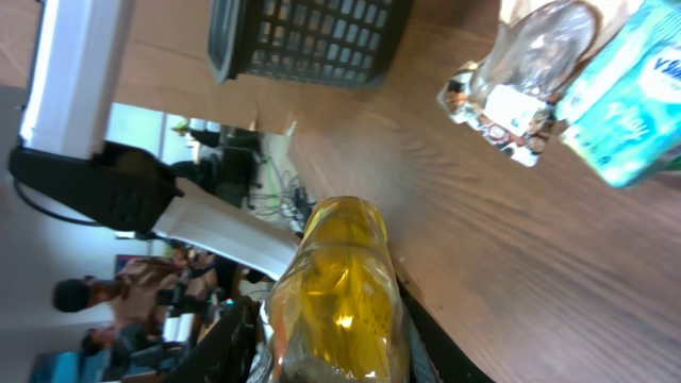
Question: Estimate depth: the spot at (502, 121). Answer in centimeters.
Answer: 37.6 centimeters

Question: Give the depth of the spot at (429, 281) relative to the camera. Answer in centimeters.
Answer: 48.3 centimeters

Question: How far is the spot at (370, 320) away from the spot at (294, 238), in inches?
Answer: 16.7 inches

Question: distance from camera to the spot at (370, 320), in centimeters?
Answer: 7.5 centimeters

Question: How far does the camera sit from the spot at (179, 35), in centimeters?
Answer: 78.9 centimeters

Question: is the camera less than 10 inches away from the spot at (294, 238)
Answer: no

